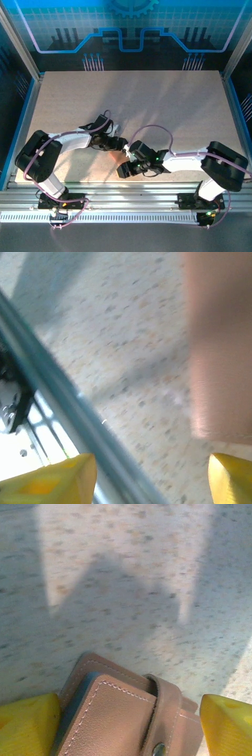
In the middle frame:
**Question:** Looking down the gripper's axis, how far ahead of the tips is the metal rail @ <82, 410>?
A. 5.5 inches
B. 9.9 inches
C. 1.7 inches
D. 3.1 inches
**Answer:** D.

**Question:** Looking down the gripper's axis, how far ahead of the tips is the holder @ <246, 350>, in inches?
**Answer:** 0.9 inches

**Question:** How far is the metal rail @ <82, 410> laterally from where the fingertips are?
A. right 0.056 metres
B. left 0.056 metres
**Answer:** B.

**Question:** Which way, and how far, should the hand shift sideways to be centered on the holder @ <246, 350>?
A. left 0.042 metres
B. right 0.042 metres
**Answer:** B.

